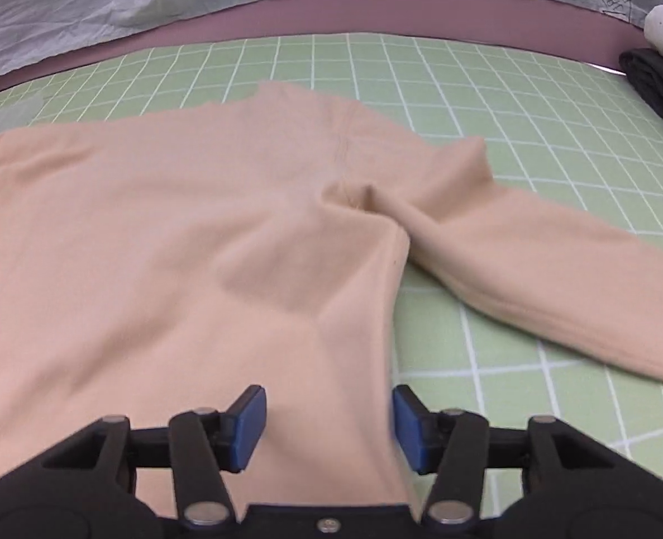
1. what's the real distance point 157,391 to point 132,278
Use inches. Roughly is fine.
3 in
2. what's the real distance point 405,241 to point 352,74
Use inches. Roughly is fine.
10 in
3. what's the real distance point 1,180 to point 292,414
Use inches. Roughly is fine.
12 in
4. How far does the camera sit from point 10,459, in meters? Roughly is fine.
0.14 m
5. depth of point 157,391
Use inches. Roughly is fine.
7 in
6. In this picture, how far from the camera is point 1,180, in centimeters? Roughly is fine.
27 cm
